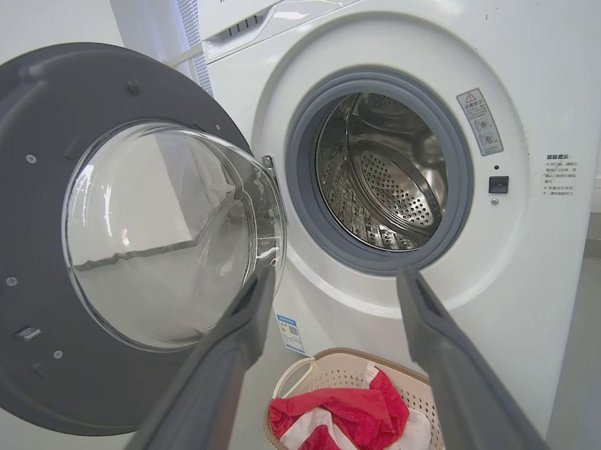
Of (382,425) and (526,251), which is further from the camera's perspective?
(382,425)

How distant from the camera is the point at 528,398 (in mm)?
399

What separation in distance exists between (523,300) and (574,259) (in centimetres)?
8.0

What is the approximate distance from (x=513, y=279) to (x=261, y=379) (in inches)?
23.12

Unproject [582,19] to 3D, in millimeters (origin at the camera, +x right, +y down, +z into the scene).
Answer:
(247, -182, 235)

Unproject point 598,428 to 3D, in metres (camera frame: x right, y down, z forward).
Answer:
(0.476, 0.329, 0.431)

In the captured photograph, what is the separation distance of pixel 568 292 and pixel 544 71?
0.244m

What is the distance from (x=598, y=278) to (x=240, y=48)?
0.996m

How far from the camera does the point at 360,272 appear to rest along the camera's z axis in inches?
21.21

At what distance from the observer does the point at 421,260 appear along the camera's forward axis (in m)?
0.447

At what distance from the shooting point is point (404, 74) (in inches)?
14.50

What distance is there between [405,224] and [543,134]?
49.8cm

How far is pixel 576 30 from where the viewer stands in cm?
24.1

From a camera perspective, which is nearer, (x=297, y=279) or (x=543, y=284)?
(x=543, y=284)

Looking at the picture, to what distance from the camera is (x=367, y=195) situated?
2.686 ft

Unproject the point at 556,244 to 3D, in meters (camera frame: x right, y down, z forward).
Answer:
(0.284, 0.022, 0.312)

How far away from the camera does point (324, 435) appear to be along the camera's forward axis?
0.451 m

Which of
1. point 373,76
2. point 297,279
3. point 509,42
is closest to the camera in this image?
point 509,42

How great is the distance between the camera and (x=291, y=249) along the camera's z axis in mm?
615

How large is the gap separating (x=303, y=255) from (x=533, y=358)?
15.62 inches

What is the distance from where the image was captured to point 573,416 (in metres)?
0.456

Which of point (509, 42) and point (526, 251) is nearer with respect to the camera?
point (509, 42)

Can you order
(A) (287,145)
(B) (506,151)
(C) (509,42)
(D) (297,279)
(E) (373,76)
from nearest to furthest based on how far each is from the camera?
(C) (509,42)
(B) (506,151)
(E) (373,76)
(A) (287,145)
(D) (297,279)
